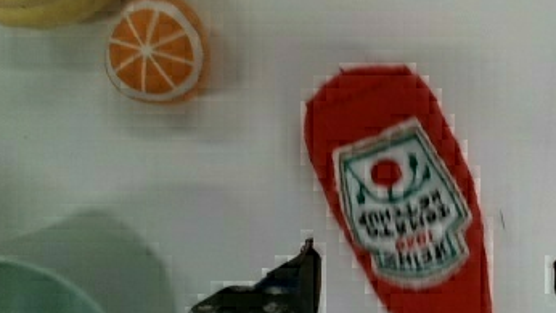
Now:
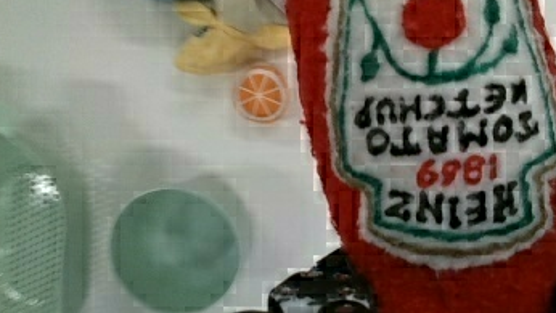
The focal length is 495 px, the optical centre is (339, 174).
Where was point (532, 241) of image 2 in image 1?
moved
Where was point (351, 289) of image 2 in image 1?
on the gripper
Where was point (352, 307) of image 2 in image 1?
on the gripper
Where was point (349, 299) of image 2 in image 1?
on the gripper
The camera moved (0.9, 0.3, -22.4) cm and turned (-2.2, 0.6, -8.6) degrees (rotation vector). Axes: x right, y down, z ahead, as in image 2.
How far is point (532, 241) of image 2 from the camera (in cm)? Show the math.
Match in image 1: it moved, so can't triangulate
Estimated depth: about 13.4 cm
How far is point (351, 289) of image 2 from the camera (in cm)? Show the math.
Match in image 1: it moves with the camera, so can't triangulate
Estimated depth: about 12.3 cm
